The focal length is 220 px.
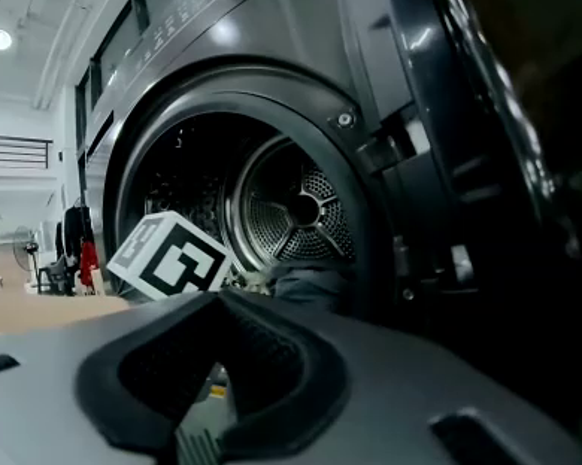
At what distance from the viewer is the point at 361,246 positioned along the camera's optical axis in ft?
0.619

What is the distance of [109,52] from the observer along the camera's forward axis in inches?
86.47

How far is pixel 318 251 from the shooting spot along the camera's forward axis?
0.697 m

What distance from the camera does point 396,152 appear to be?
132 mm

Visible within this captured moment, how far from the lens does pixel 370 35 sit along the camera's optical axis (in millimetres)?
91

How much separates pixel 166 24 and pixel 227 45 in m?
0.144

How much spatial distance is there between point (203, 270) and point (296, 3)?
252 millimetres

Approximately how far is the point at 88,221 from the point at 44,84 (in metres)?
4.044

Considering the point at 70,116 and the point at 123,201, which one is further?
the point at 70,116

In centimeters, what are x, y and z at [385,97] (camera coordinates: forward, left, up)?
(10.3, -5.2, 6.4)

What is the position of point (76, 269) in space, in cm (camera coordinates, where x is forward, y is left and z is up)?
(211.2, 270.8, -65.7)

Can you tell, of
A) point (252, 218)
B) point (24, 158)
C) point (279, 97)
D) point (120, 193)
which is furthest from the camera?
point (24, 158)

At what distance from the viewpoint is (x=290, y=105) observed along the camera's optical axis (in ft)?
0.607

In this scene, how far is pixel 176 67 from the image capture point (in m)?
0.195

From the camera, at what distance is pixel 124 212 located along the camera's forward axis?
0.317 meters

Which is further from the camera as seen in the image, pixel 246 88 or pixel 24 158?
pixel 24 158

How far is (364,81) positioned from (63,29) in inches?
211.24

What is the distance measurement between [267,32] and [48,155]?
605.7 cm

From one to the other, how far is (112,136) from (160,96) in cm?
12.5

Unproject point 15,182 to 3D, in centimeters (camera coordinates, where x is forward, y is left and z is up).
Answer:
(222.8, 540.8, 67.8)

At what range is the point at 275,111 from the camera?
0.624ft

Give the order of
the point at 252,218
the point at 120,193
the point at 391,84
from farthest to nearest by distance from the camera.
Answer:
the point at 252,218 → the point at 120,193 → the point at 391,84

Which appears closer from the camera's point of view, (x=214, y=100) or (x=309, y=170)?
(x=214, y=100)
